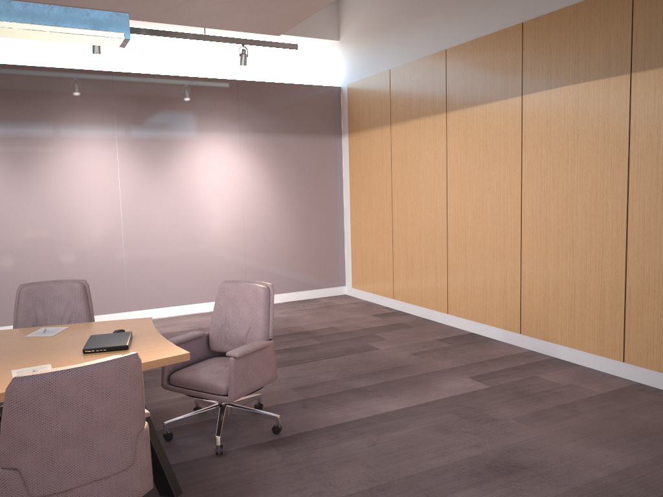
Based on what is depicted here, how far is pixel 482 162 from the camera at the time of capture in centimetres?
583

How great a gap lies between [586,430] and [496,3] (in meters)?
3.98

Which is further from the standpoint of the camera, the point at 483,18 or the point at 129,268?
the point at 129,268

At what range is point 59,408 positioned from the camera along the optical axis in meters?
2.08

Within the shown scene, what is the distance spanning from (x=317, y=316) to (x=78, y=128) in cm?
361

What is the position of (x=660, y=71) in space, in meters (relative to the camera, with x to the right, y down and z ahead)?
(2.38, -1.28, 4.15)

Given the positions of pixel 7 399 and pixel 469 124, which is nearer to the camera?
pixel 7 399

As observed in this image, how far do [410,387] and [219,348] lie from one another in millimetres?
1548

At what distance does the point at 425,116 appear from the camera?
659 centimetres

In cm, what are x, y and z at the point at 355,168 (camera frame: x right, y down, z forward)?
(34, -112, 806)

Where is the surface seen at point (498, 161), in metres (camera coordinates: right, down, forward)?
(1.64, -0.85, 5.63)

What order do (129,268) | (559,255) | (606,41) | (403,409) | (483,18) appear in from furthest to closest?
(129,268), (483,18), (559,255), (606,41), (403,409)

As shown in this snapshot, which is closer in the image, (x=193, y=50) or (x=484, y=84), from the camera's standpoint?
(x=484, y=84)

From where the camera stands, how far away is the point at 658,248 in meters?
4.27

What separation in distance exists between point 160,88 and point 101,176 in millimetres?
1305

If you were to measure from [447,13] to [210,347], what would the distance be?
173 inches

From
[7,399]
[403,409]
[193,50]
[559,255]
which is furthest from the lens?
[193,50]

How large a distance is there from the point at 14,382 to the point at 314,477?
1.72 metres

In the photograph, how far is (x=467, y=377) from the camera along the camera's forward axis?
472cm

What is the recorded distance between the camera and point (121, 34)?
10.0ft

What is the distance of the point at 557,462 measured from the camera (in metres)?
3.24

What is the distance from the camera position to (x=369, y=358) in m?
5.33

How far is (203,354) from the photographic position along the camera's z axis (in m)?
3.98
